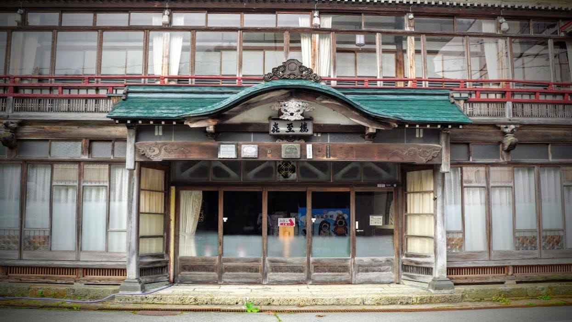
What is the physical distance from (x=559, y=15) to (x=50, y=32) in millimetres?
15702

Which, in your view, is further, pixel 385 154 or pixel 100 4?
pixel 100 4

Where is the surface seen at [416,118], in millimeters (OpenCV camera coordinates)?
(3211, -1038, 11055)

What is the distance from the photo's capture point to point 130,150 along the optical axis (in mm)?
11227

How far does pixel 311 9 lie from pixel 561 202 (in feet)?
30.4

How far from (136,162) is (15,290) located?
15.3ft

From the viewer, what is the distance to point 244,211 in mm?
12898

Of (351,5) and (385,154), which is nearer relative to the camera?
(385,154)

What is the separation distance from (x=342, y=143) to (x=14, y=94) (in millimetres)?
9109

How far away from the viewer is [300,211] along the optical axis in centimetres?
1292

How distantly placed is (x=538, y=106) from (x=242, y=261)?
9.77 metres

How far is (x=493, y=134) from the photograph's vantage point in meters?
12.8

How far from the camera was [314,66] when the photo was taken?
44.3 feet

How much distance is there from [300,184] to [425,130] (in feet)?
12.3

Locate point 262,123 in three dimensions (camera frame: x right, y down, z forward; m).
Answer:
(-0.60, -0.96, 11.37)

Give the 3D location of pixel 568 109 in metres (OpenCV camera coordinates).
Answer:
(8.42, -1.54, 13.37)

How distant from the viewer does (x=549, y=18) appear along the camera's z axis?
1417cm

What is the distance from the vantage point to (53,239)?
1216 centimetres

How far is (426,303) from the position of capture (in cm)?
1123

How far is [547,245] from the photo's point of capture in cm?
1282
